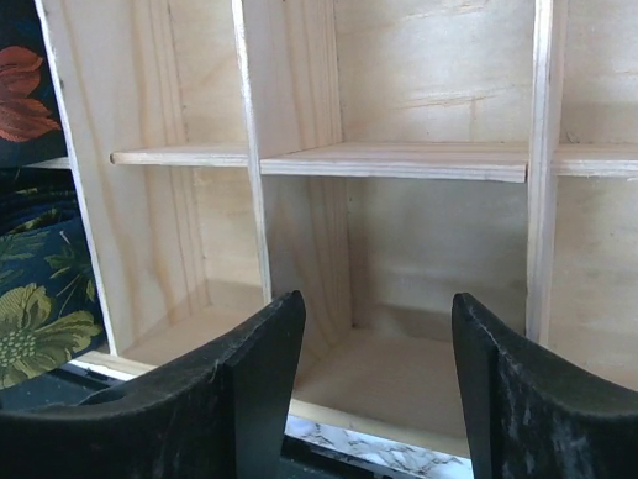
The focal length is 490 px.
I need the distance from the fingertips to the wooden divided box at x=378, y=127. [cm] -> 6.5
